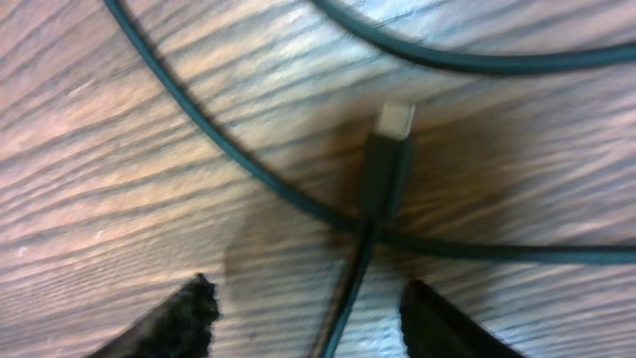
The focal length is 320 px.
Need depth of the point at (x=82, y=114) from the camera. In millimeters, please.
About 111 millimeters
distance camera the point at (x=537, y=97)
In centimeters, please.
About 8.1 centimeters
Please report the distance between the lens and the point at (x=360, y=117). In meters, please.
About 0.091 meters
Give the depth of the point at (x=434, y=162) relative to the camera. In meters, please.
About 0.089 meters
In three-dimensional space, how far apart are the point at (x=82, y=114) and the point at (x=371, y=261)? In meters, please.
About 0.109 meters
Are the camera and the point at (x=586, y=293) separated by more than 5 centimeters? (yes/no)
Yes
